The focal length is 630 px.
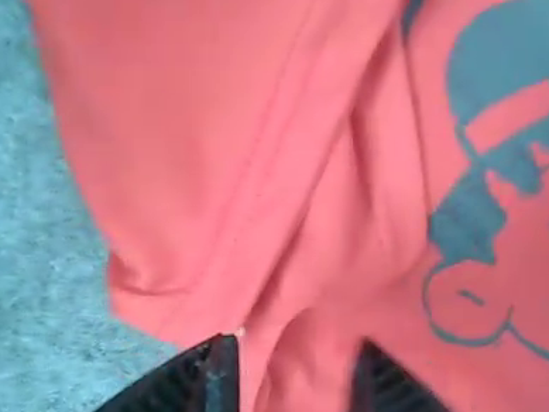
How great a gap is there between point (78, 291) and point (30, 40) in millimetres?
70

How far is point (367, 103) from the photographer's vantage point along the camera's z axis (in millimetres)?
152

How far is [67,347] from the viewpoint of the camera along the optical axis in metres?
0.193

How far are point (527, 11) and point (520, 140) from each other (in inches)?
1.21

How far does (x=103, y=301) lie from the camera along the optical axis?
0.188 metres

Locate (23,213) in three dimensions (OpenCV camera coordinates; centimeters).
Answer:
(-7.0, 0.2, 17.9)

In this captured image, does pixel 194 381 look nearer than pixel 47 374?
Yes

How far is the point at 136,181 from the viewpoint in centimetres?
15.8

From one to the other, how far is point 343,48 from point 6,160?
0.310ft

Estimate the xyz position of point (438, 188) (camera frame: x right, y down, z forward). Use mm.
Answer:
(43, -5, 166)

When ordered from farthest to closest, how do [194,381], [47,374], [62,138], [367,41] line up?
[47,374] → [62,138] → [367,41] → [194,381]

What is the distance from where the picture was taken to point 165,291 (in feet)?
0.535

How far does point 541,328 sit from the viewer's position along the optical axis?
18.0 cm

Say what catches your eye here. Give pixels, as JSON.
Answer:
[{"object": "red shirt", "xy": [240, 95]}]

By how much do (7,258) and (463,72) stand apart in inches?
5.28

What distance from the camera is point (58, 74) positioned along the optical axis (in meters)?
0.161

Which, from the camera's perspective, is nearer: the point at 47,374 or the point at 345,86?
the point at 345,86

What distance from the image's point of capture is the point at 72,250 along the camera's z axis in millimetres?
182
